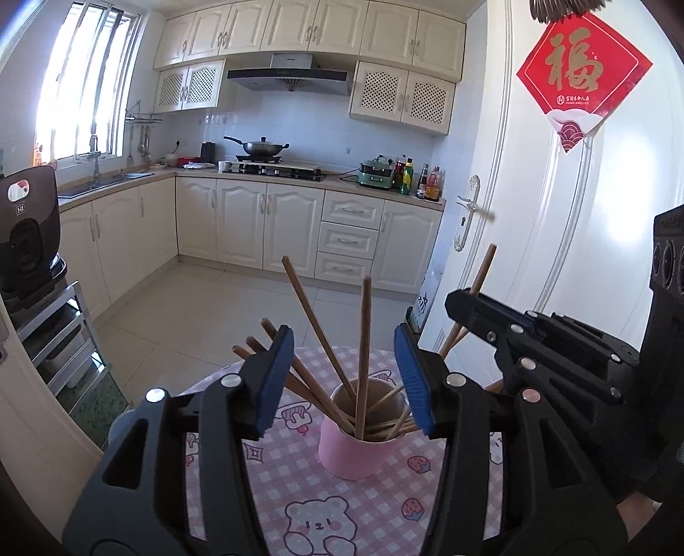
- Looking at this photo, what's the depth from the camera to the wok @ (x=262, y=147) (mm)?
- 1786 mm.
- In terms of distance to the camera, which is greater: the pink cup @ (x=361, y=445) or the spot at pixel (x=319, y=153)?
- The spot at pixel (x=319, y=153).
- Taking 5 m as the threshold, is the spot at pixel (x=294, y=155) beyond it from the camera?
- No.
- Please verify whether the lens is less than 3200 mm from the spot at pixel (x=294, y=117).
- Yes.
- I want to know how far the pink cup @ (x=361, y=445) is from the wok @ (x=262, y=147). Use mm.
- 2003 mm.
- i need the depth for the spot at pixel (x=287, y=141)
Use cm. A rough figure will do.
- 204 cm.
